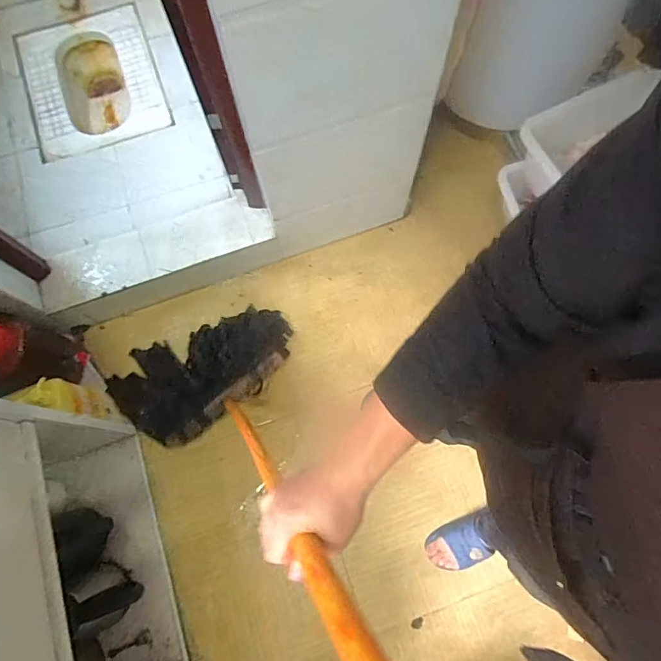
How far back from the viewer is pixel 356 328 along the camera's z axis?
4.484 feet

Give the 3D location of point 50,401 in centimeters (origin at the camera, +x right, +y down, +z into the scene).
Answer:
(-59.0, 14.9, 101.4)

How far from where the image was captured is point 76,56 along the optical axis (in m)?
1.407

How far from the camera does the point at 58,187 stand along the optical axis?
1275 millimetres

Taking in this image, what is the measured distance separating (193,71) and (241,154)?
0.258m

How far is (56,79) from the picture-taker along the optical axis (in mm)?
1329

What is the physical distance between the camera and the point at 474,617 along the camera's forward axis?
1.164m

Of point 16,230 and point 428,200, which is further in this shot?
point 428,200

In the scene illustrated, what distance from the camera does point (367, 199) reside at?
1318mm

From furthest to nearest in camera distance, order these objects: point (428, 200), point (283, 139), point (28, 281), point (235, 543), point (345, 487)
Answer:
point (428, 200)
point (235, 543)
point (28, 281)
point (283, 139)
point (345, 487)

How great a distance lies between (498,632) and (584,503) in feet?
3.394

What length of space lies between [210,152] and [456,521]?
118.0 centimetres

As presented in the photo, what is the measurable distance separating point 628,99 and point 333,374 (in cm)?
91.7

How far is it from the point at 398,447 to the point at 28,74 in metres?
1.510

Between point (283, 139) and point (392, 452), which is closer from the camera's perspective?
point (392, 452)

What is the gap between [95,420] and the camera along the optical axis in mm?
1014

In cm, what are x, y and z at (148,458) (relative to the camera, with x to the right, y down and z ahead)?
(-46.9, 32.9, 123.6)

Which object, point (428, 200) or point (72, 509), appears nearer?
point (72, 509)

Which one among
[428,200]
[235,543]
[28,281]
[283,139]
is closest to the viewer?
[283,139]

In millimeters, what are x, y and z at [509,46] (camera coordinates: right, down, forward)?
(405, -643, 1073)

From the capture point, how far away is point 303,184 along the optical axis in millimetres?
1145

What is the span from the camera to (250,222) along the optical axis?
127.7 cm

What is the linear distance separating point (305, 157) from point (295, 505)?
81.8 cm
